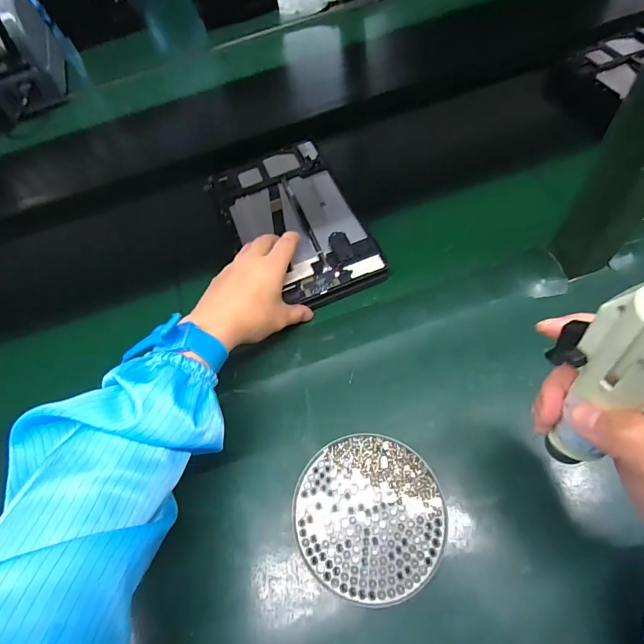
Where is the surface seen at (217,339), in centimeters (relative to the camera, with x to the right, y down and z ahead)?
(-8.1, 1.3, 29.7)

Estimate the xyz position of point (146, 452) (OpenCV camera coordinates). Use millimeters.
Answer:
(-109, 81, 238)

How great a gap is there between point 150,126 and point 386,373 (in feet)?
2.928

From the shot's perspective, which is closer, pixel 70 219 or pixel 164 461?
pixel 164 461

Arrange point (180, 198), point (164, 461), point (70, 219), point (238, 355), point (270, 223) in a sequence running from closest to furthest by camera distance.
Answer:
point (164, 461)
point (238, 355)
point (270, 223)
point (70, 219)
point (180, 198)

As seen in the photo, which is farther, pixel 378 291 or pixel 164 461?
pixel 378 291

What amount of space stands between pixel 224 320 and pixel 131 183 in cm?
74.7

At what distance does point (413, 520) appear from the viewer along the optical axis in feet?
0.944

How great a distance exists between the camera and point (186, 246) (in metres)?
1.019

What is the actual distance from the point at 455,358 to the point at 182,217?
858mm

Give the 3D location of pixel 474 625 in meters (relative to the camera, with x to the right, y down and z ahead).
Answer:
(0.105, 0.210, 0.266)

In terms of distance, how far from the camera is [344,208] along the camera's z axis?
1.484 feet

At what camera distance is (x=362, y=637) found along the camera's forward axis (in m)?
0.267

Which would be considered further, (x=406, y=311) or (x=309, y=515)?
(x=406, y=311)

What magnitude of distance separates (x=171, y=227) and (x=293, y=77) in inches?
18.11

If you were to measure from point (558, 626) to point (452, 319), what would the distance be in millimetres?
239

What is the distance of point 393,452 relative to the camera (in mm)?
308

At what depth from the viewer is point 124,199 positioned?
0.880 metres

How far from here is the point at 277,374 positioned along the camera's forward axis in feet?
1.223

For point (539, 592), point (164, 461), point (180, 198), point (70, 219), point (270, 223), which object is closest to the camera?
point (164, 461)

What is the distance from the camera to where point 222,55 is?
2.415ft

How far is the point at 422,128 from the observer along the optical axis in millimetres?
784

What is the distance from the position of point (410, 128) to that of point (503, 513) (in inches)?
29.22
